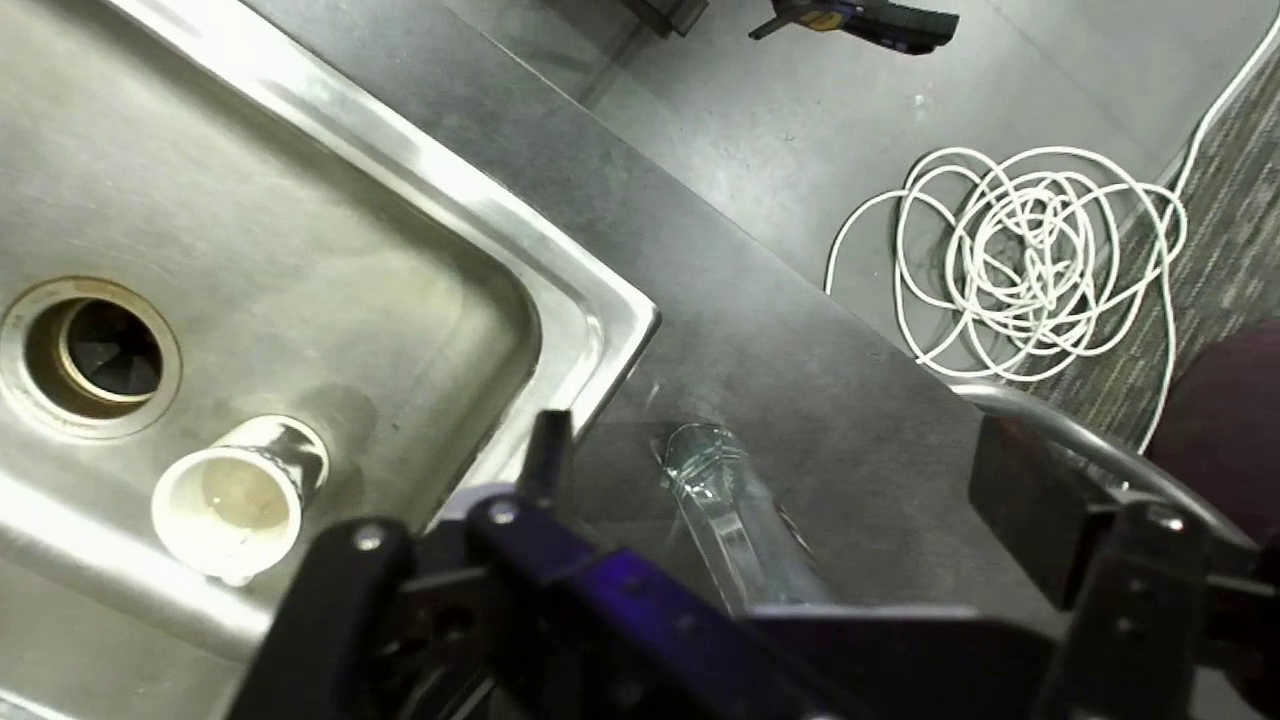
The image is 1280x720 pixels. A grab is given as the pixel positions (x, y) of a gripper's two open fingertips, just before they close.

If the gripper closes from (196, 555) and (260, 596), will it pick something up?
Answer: No

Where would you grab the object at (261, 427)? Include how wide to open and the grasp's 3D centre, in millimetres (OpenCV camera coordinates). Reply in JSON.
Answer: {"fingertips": [[227, 424], [311, 535]], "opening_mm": 90, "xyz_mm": [-240, 79, 475]}

